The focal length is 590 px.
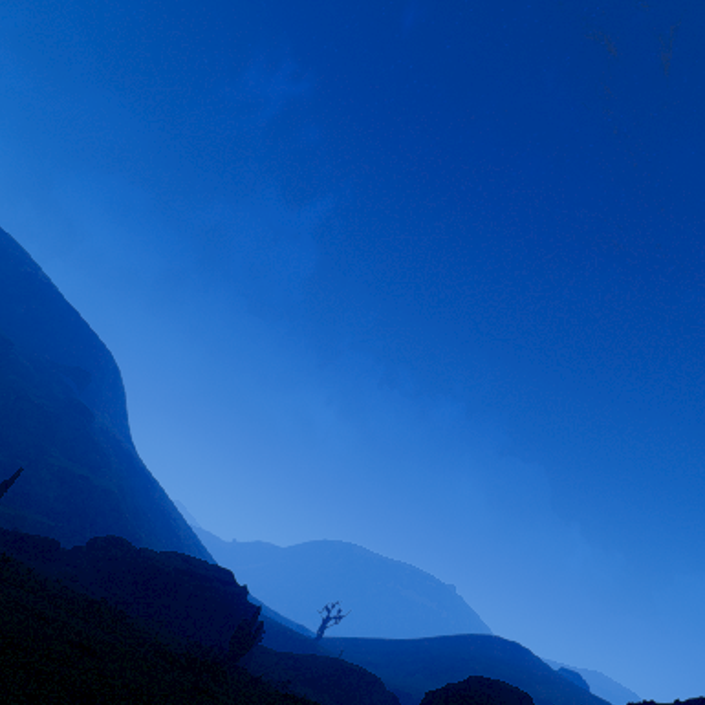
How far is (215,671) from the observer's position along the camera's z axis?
57.4ft

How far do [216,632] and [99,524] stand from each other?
127 feet

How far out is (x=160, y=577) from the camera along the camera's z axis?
40734 millimetres

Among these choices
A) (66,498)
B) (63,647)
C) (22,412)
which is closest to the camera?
(63,647)

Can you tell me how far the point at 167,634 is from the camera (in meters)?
32.6

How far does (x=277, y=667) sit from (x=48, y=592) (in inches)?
1250

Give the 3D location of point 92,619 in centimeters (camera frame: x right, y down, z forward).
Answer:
(-749, 787, 1845)

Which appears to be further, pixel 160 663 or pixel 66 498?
pixel 66 498

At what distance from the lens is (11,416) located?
260ft

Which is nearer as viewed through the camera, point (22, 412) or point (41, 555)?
point (41, 555)

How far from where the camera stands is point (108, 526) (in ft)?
252

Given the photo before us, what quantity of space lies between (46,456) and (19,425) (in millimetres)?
5400

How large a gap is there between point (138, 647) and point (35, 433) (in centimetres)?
7111

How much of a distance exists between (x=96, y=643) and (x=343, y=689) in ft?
129

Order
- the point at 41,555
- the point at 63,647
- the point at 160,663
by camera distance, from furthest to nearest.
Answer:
1. the point at 41,555
2. the point at 160,663
3. the point at 63,647

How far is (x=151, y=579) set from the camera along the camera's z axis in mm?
40418

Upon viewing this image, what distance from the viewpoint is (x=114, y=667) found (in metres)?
11.2

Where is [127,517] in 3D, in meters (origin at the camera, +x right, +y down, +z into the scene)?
(-28.72, 21.51, 81.14)

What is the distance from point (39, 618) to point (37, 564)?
1109 inches

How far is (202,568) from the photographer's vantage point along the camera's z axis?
150ft

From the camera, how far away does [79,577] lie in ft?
134

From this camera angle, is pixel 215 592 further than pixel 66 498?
No

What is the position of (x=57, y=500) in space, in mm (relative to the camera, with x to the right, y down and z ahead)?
(-33175, 17017, 72378)
